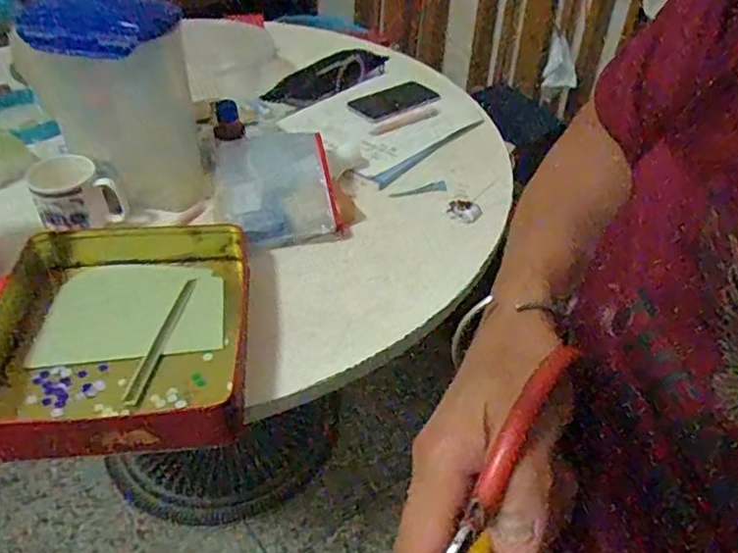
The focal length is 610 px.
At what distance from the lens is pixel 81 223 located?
0.743m

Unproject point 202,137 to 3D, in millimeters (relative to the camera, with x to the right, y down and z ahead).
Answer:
(-237, -198, 867)

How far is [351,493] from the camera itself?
125.7cm

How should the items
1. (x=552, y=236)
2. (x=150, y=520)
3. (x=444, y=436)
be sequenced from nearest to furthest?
(x=444, y=436) < (x=552, y=236) < (x=150, y=520)

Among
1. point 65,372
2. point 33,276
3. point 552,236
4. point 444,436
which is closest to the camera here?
point 444,436

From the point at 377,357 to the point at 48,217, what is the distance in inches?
17.16

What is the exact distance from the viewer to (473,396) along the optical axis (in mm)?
256

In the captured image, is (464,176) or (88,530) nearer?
(464,176)

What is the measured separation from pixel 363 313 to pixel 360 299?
2.3cm

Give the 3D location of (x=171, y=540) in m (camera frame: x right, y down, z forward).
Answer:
(-0.389, 0.520, 1.196)

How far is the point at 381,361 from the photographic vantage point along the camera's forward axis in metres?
0.660

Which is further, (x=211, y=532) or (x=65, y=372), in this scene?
(x=211, y=532)

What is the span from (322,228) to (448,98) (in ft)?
1.381

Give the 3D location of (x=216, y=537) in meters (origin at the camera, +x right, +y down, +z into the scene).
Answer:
(-0.301, 0.516, 1.202)

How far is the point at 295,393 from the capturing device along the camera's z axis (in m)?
0.601

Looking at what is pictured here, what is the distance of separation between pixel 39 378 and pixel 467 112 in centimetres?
73.9

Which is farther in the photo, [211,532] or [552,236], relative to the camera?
[211,532]

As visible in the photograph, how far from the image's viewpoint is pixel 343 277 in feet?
2.379

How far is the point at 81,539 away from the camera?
1190 mm

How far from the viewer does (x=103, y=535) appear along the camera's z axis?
119.8cm

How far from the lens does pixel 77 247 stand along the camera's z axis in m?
0.688

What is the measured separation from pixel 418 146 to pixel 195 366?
50.1cm

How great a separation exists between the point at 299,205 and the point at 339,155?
0.144 meters
